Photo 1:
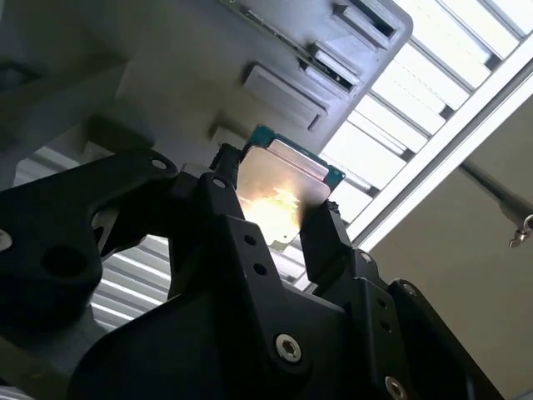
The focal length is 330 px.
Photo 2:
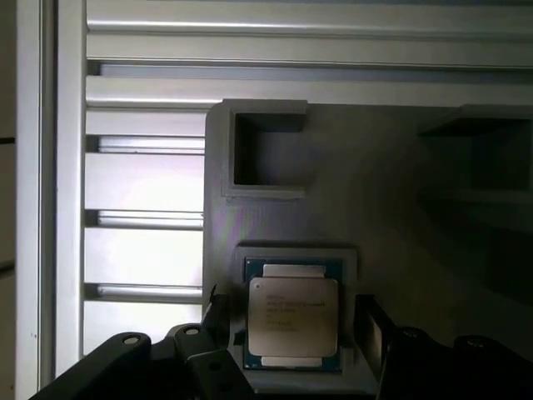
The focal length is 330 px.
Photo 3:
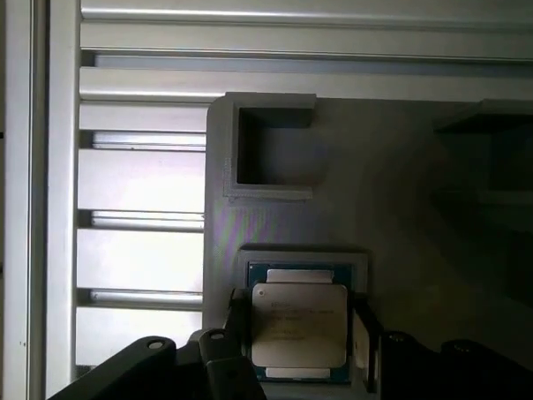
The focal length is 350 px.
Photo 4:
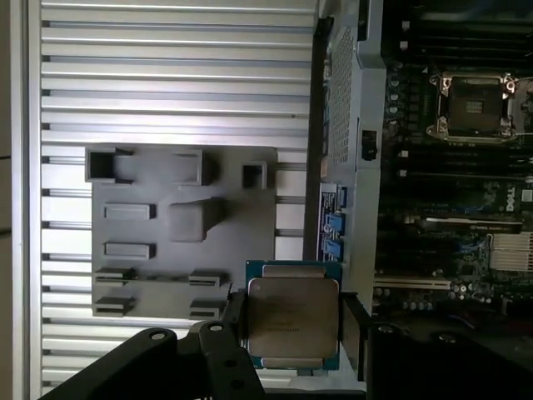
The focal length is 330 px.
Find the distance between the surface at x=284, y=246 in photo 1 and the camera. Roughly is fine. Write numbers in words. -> one hundred sixty-one millimetres
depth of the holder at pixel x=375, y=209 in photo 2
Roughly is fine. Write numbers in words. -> one hundred sixty-five millimetres
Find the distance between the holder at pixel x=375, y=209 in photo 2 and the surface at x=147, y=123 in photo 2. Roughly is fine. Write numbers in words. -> one hundred twenty-six millimetres
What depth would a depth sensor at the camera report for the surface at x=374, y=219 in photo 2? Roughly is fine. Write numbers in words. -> one hundred sixty-five millimetres
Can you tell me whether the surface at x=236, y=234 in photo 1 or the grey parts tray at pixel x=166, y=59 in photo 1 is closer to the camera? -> the surface at x=236, y=234 in photo 1
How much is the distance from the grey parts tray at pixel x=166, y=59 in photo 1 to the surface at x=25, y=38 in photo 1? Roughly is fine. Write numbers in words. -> eighty-eight millimetres
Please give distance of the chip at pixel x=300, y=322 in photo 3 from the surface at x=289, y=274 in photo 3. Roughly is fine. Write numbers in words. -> twenty-one millimetres
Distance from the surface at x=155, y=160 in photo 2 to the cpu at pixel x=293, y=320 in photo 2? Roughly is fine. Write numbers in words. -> one hundred six millimetres
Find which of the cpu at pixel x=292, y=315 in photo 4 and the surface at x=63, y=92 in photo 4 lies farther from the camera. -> the surface at x=63, y=92 in photo 4
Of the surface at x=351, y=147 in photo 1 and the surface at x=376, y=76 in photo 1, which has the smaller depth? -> the surface at x=376, y=76 in photo 1
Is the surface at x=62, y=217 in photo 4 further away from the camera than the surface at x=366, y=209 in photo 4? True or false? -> true
